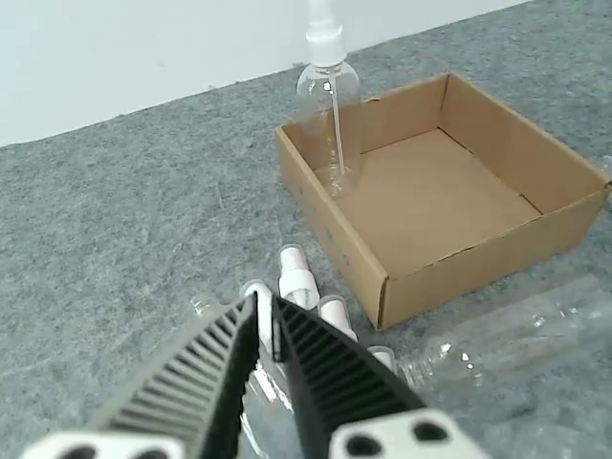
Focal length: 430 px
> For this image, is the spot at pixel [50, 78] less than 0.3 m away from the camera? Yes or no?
no
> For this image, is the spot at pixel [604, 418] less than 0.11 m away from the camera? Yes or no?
no
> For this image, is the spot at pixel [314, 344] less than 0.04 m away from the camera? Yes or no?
no
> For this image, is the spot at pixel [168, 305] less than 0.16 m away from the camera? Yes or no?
no
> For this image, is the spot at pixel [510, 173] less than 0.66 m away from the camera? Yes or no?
yes
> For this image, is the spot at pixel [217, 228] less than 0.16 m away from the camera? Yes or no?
no
